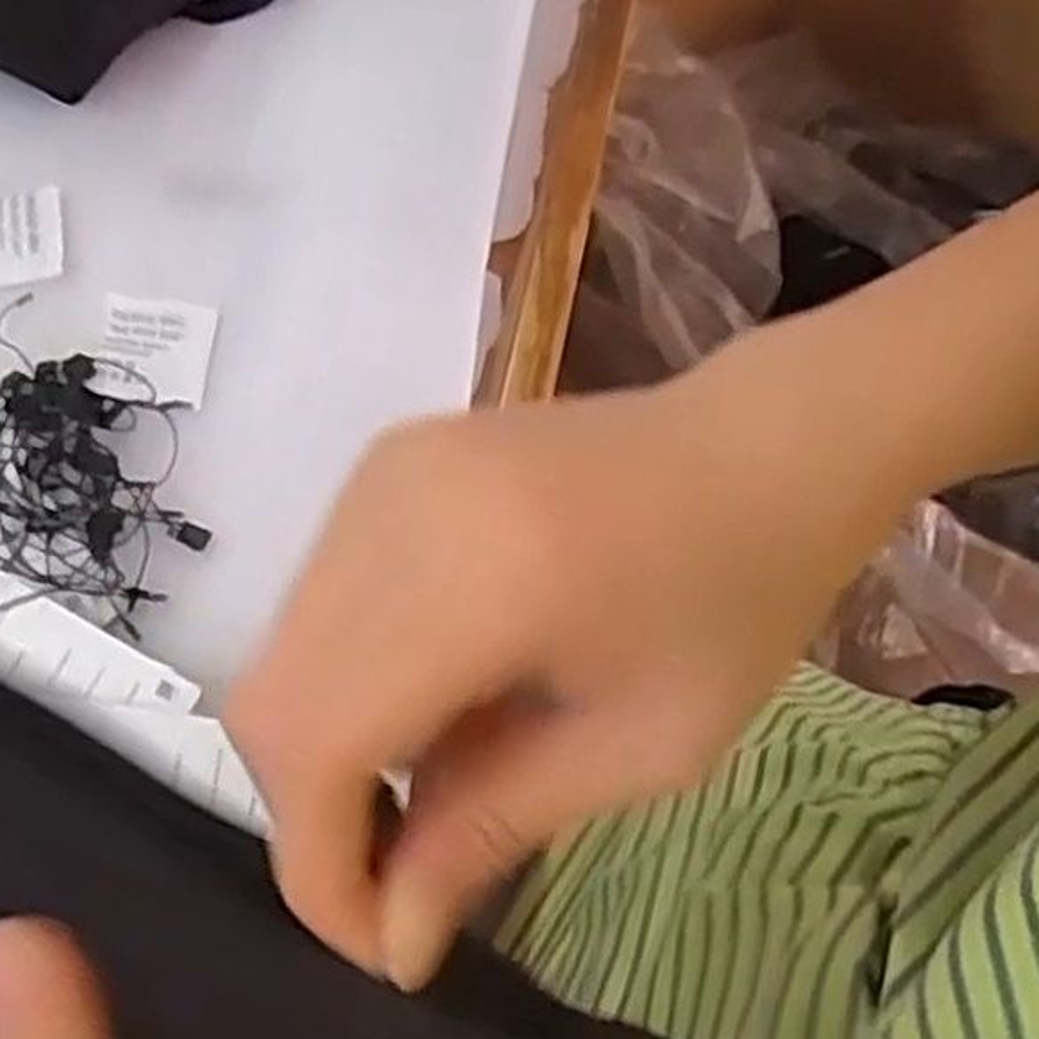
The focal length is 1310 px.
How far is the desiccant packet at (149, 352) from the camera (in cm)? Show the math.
Endpoints: (97, 342), (211, 361)
Actual size ≈ 4.0 cm
Size in pixels = √((211 - 97)² + (361 - 342)²) = 116 px
Distance = focal length × actual size / size in pixels = 1310 × 4.0 / 116 = 45.2 cm
